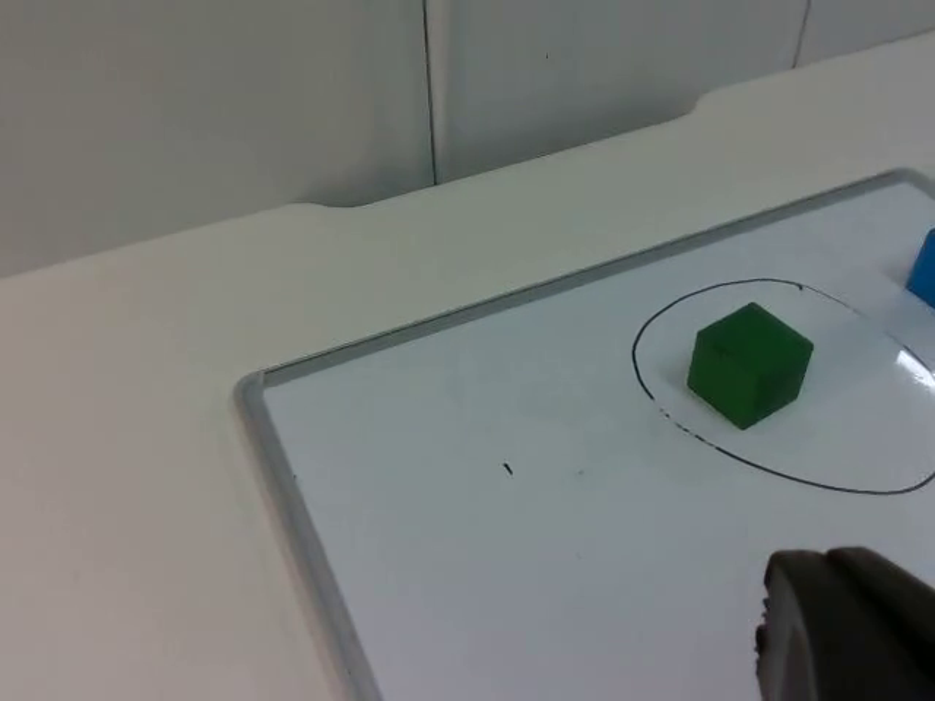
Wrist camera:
Give me the width of the green cube at column 751, row 358, please.
About 3.0 in, judging by the image.

Could you estimate how far the green cube at column 751, row 358 is from the camera?
21.2 in.

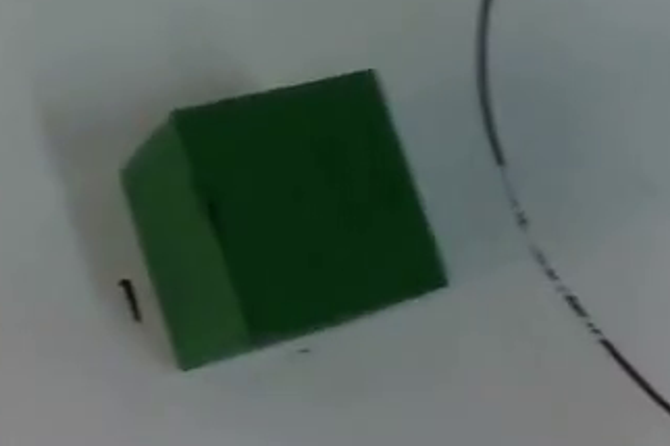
Could you estimate how far the green cube at column 275, row 205 is from the camera?
10.4 in.

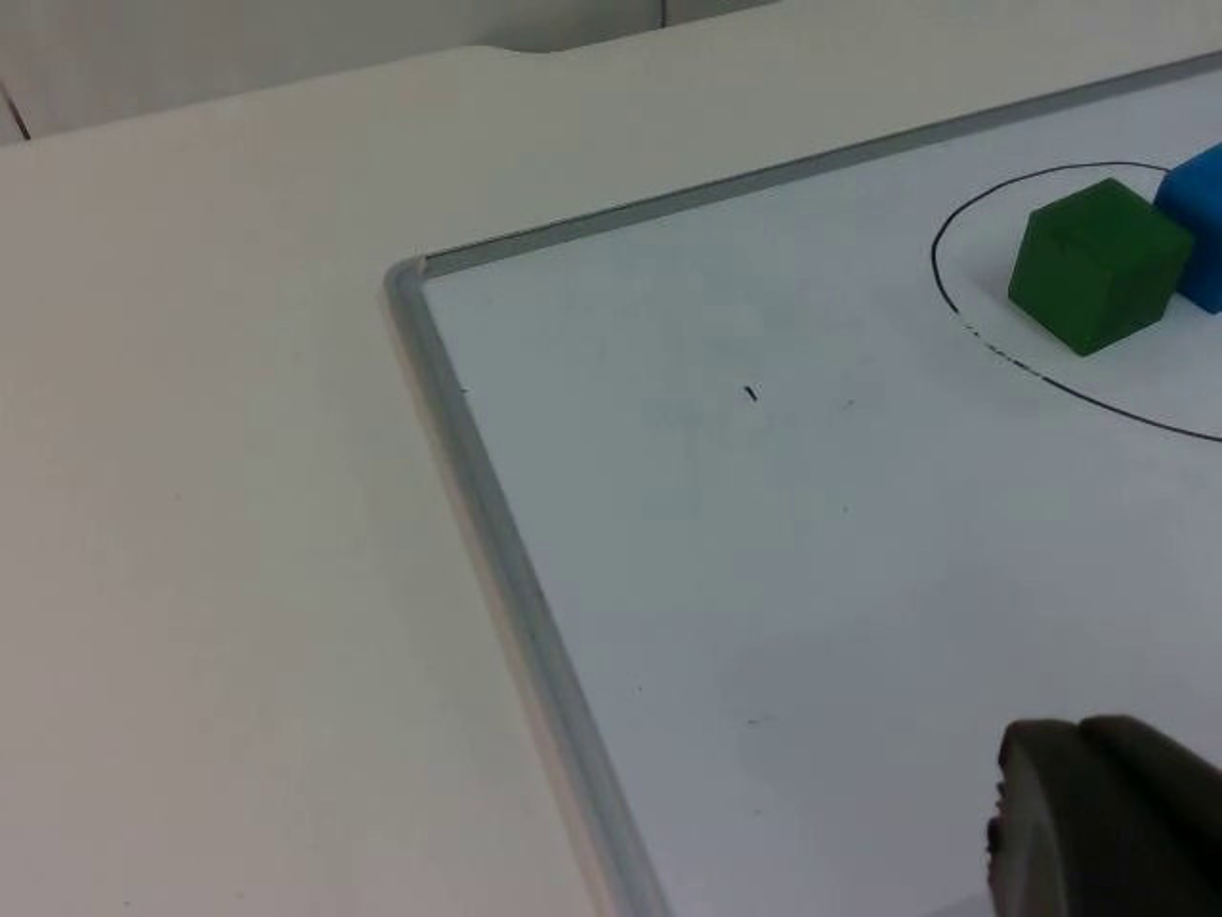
Could you estimate how far the whiteboard at column 829, row 524 is from the camera?
18.7 in.

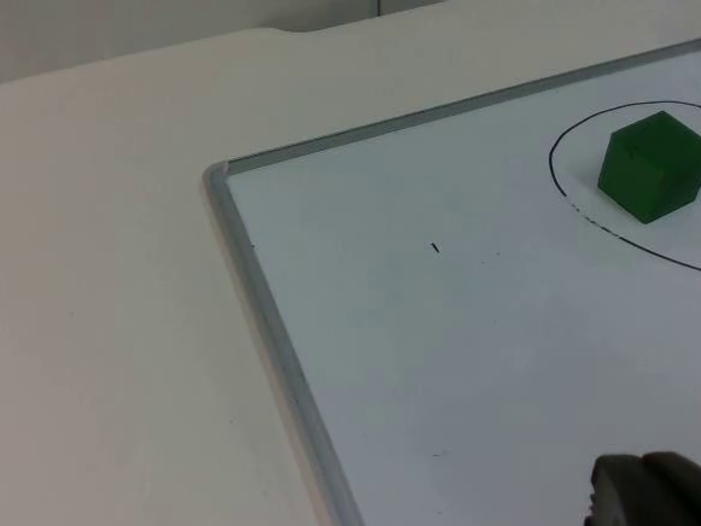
Could you estimate how far the green cube at column 658, row 159 is from the camera?
19.7 in.

